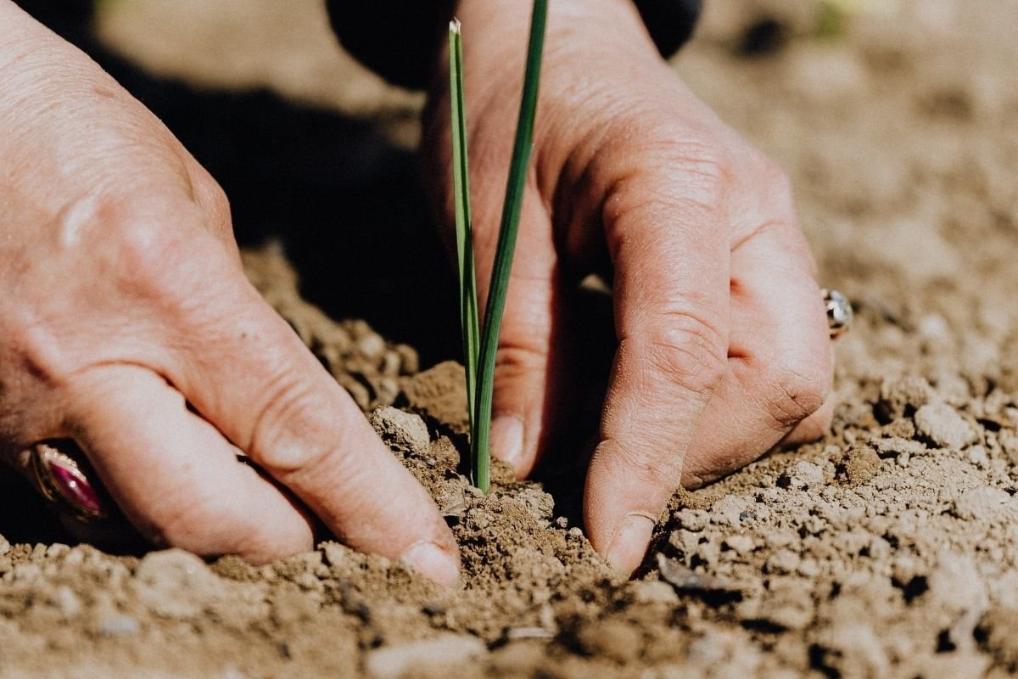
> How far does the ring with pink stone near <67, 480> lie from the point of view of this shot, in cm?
24.9
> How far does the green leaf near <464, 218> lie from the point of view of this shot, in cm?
26.8
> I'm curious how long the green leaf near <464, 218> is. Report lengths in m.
0.079
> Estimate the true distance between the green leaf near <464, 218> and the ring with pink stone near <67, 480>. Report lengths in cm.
8.7
